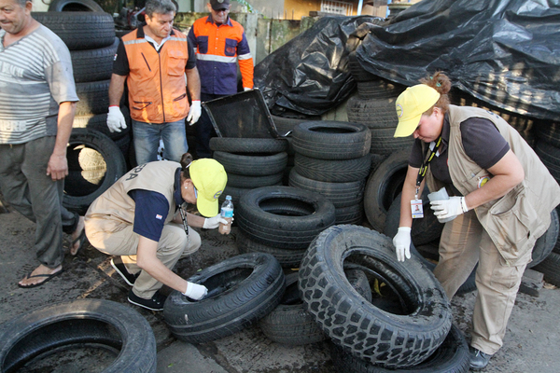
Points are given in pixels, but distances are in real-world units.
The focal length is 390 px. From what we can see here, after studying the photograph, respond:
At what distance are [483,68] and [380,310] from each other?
2.57 meters

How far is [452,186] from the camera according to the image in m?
2.54

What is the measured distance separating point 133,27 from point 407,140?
6.03 meters

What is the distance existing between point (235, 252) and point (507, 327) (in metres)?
2.27

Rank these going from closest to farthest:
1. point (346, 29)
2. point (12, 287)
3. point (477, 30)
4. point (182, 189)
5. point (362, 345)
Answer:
point (362, 345) → point (182, 189) → point (12, 287) → point (477, 30) → point (346, 29)

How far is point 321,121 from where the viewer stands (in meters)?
4.39

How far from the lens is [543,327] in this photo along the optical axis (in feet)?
9.35

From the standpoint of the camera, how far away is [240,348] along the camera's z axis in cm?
252

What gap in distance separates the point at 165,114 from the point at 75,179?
144cm

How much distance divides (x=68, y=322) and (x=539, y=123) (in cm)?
406

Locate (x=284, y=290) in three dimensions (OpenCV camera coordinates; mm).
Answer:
(28, 683, 2551)

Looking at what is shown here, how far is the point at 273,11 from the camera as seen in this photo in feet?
41.5

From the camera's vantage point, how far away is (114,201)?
2.74 meters

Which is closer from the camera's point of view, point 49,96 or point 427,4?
point 49,96

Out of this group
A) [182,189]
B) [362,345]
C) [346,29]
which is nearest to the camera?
[362,345]

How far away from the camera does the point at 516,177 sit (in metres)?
2.09

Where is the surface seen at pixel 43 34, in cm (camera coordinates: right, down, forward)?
(-167, -108, 274)

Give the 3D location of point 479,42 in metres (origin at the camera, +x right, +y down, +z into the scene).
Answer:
(1.82, -1.32, 3.56)

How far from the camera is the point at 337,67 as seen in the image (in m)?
4.98

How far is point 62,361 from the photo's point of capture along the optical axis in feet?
7.74

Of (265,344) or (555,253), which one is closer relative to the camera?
(265,344)

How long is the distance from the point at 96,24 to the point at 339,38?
9.45 feet

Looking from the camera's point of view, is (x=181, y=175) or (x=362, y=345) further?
(x=181, y=175)
